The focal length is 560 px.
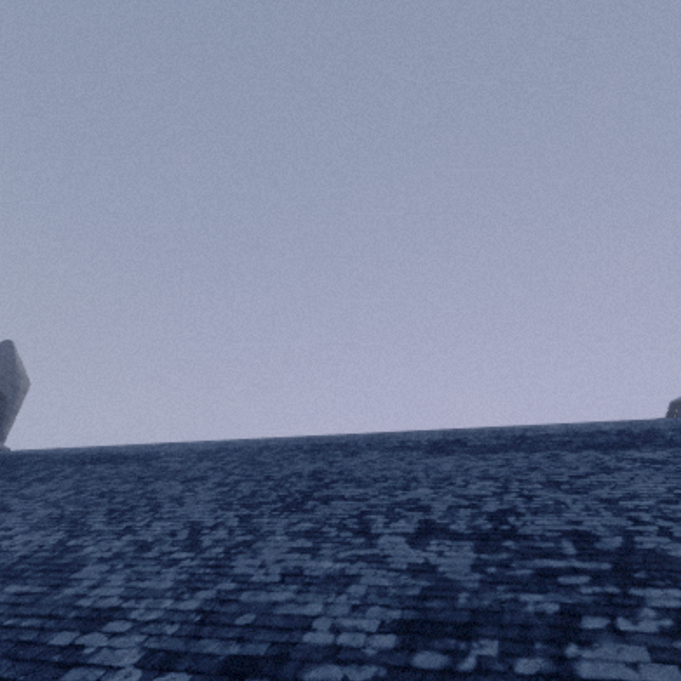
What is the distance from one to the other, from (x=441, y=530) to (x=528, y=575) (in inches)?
67.2

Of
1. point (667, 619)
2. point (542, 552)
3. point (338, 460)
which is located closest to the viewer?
point (667, 619)

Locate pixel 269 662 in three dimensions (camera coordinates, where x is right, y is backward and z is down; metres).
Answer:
(-0.67, -4.94, 3.06)

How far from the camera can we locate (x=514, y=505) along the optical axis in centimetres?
777

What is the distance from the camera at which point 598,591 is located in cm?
516

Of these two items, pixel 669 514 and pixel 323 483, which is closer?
pixel 669 514

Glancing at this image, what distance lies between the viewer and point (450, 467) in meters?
10.1

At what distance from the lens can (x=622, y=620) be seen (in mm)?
4599

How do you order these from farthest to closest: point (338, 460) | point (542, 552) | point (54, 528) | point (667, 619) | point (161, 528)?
point (338, 460)
point (54, 528)
point (161, 528)
point (542, 552)
point (667, 619)

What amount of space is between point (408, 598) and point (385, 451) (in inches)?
244

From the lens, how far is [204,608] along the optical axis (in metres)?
6.12

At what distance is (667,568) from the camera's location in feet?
17.7

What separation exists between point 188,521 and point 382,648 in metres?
4.96

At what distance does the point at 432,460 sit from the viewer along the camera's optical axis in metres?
10.7

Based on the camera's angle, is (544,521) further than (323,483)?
No

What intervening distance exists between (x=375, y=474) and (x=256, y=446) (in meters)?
4.25

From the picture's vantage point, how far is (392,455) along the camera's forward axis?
11.4 metres

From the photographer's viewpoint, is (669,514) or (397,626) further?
(669,514)

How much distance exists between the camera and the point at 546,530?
6.78 metres

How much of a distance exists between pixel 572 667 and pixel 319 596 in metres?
2.84

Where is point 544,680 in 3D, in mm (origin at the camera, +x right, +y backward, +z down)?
(1667, -4041, 2797)

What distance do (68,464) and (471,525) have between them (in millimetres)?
11061

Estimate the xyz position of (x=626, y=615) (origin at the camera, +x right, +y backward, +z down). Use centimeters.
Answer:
(270, -467, 261)
